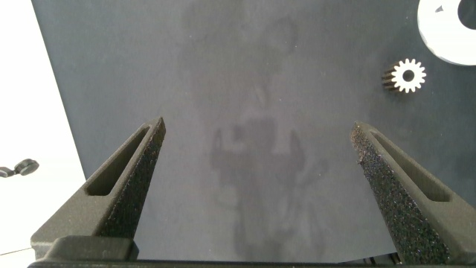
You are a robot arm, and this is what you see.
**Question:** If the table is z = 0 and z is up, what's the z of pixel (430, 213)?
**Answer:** 275 mm

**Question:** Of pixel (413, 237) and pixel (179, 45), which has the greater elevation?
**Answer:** pixel (413, 237)

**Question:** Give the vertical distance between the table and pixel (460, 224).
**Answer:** 278 mm

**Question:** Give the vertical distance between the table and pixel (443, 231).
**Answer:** 281 mm

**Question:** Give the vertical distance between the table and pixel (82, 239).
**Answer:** 292 mm

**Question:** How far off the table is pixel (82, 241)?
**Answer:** 292 mm

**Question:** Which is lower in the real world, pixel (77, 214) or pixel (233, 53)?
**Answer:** pixel (233, 53)

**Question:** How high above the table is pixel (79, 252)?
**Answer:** 294 mm

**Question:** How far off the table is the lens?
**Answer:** 350 mm

